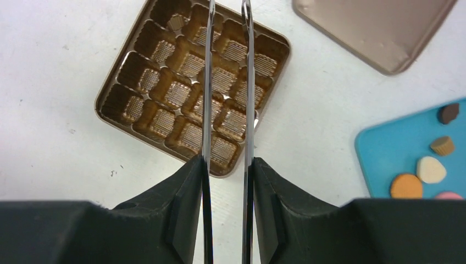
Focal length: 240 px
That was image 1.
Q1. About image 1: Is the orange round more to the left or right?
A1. Right.

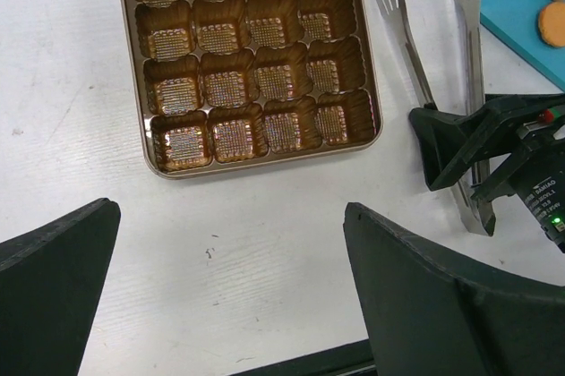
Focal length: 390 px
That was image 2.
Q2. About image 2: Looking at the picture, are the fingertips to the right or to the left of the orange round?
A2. Left.

